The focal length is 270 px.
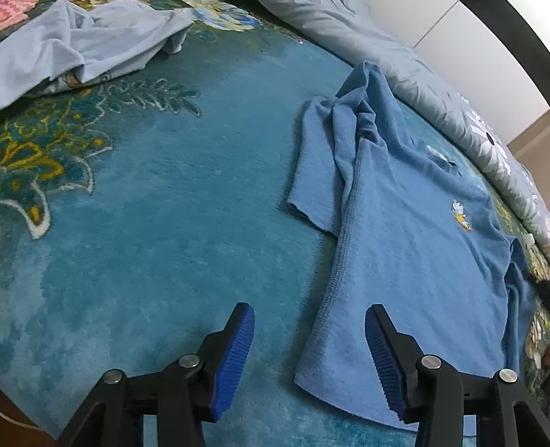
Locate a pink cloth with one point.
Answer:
[6,9]

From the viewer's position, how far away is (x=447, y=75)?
1362 mm

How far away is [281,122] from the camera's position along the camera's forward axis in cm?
27.7

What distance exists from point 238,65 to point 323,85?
0.146 metres

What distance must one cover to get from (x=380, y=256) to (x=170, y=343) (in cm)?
18.3

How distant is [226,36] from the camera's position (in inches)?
14.24

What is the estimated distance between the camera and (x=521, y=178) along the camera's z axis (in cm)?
59.9

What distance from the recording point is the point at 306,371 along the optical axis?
138 millimetres

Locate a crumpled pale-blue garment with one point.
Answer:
(59, 49)

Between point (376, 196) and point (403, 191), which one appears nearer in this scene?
point (376, 196)

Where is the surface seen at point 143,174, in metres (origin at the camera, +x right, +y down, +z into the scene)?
(-0.093, -0.035, 0.172)

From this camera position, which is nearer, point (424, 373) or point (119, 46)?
point (424, 373)

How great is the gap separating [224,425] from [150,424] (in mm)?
40

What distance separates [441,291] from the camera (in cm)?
23.6

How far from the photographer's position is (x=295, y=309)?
169mm

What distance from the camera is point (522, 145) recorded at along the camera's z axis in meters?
2.357

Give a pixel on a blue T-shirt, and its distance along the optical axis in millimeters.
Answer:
(413, 244), 255 millimeters

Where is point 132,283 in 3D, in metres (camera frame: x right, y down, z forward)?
(-0.080, 0.032, 0.134)

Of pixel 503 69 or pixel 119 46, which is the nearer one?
pixel 119 46

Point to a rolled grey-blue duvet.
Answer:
(346, 14)

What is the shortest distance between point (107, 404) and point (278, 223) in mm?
164

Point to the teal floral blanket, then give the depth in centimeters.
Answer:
(147,213), 15.9 centimeters
